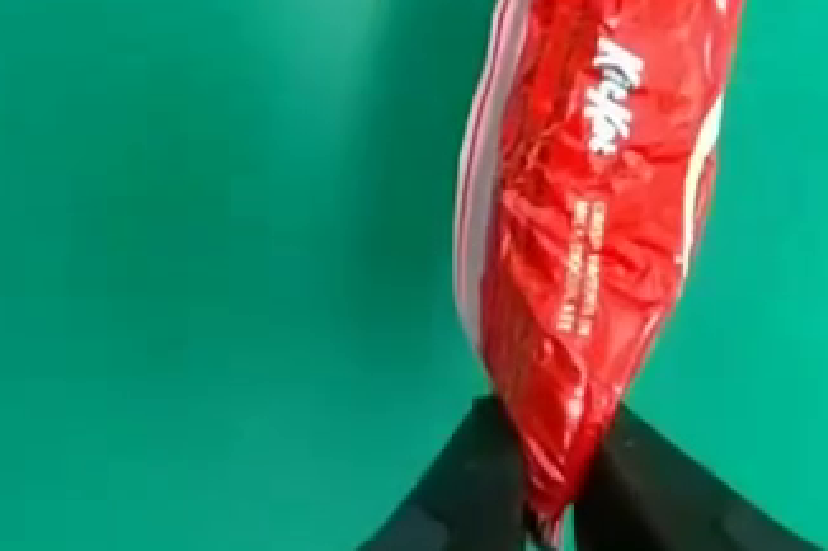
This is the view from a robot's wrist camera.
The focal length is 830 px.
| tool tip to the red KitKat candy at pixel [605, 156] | 4.1 centimetres |
